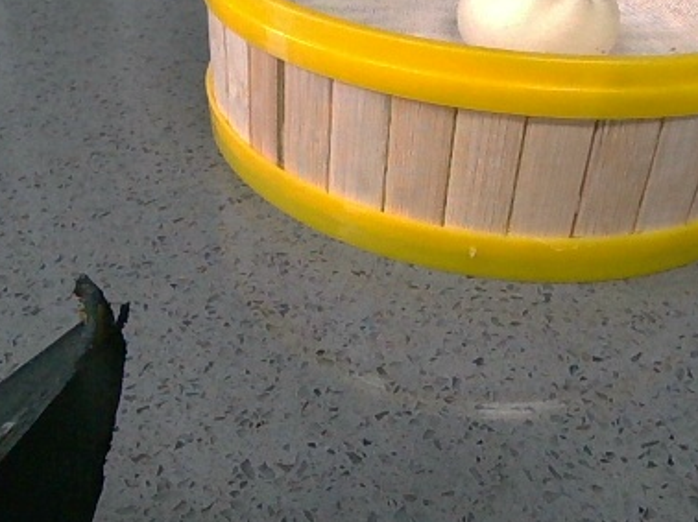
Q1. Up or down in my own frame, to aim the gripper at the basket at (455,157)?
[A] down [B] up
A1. [A] down

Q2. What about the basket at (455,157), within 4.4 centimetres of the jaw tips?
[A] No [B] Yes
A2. [A] No

